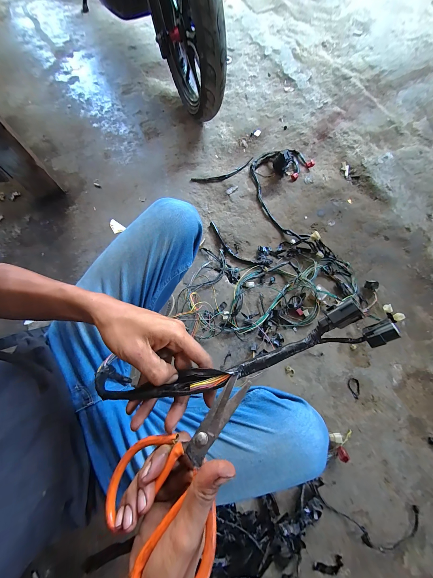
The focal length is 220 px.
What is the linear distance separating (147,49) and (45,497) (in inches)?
64.79

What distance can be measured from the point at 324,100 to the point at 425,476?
4.641ft

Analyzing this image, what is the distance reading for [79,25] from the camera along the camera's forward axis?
1.067 m

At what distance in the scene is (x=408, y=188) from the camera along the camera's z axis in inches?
33.07

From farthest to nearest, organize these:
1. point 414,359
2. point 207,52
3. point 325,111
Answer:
point 325,111, point 414,359, point 207,52

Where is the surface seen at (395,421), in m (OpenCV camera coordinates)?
(0.520, 0.384, 0.627)

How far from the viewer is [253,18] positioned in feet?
3.596

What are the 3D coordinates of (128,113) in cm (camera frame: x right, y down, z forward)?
(-38.5, -77.1, 94.9)

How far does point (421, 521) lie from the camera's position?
563 millimetres

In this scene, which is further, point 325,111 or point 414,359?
point 325,111

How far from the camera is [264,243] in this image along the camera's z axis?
2.600 feet

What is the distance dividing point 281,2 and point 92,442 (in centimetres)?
206.1

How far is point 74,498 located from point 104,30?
1852mm

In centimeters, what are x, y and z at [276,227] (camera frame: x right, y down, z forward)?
(22.6, -23.1, 81.1)

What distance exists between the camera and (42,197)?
80.3 centimetres

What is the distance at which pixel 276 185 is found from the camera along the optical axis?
875mm

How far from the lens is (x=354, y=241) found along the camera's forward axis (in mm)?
797

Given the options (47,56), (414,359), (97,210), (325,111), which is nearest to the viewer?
(414,359)

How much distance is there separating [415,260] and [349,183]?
38.3cm

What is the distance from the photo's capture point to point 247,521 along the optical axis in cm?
54.7

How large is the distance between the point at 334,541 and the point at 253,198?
3.443 feet

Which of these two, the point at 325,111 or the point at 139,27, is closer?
the point at 325,111

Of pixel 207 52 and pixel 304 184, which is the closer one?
pixel 207 52
